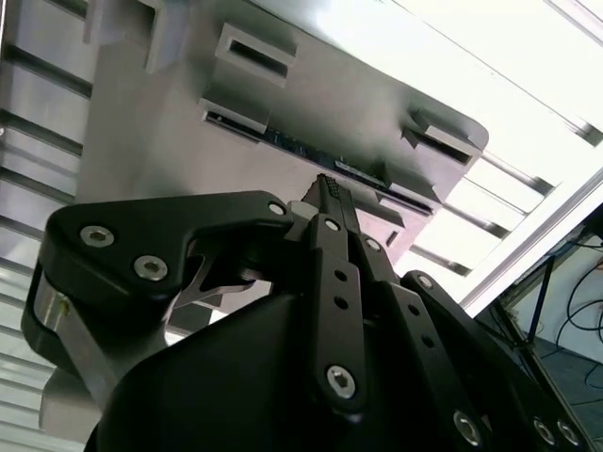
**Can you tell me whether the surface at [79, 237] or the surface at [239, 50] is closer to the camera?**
the surface at [79, 237]

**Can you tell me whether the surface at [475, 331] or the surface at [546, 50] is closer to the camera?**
the surface at [475, 331]

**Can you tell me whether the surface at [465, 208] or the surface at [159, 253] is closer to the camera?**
the surface at [159, 253]

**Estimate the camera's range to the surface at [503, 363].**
9.6 cm

